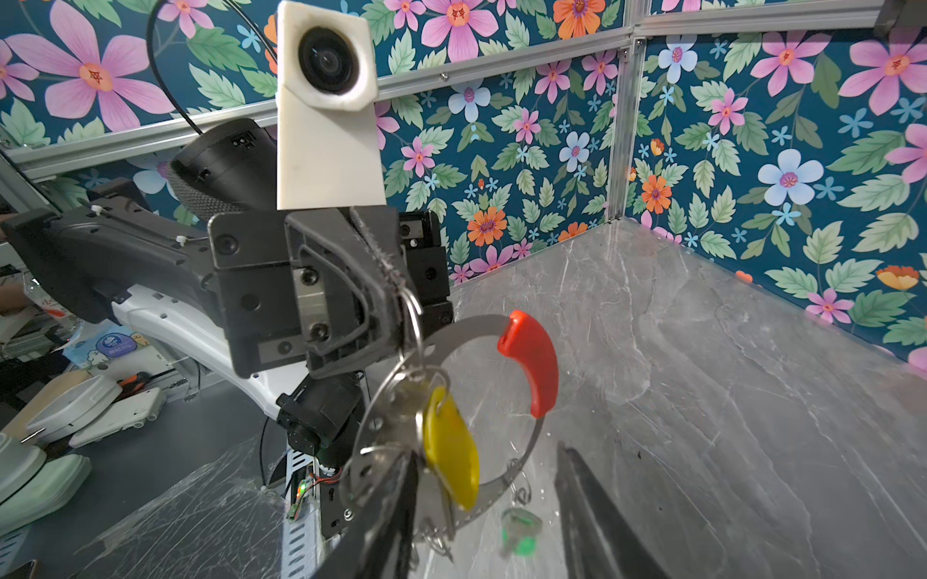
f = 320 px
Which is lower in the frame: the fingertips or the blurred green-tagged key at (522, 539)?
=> the blurred green-tagged key at (522, 539)
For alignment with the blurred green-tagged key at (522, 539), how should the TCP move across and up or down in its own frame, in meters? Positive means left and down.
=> [-0.042, 0.320]
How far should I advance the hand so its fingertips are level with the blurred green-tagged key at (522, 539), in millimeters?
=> 140
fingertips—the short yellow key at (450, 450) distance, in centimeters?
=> 1.1
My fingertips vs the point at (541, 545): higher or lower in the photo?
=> higher
